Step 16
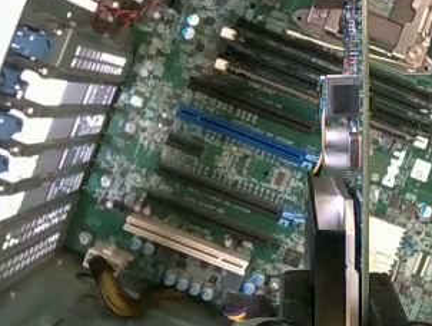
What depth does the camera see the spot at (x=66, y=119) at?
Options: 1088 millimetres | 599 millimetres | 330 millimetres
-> 330 millimetres
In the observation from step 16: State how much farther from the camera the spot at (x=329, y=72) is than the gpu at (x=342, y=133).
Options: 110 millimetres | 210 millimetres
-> 210 millimetres
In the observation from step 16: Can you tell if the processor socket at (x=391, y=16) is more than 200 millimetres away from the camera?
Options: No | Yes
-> Yes
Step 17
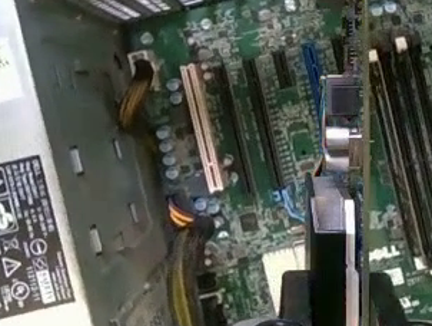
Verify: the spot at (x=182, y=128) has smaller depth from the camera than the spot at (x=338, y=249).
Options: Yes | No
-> No
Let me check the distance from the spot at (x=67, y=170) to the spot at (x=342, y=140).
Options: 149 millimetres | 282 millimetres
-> 149 millimetres
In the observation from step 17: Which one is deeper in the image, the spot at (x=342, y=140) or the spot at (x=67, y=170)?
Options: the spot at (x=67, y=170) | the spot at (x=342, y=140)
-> the spot at (x=67, y=170)
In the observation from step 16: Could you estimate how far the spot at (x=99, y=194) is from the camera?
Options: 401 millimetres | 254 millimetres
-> 401 millimetres
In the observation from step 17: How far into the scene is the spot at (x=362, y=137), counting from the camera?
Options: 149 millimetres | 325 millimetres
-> 149 millimetres
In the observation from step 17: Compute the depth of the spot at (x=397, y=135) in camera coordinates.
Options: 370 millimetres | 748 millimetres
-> 370 millimetres
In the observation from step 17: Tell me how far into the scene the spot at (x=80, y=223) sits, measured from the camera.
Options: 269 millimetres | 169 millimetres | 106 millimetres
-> 269 millimetres
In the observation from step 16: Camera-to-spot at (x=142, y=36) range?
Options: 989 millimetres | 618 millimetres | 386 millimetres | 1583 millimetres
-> 386 millimetres
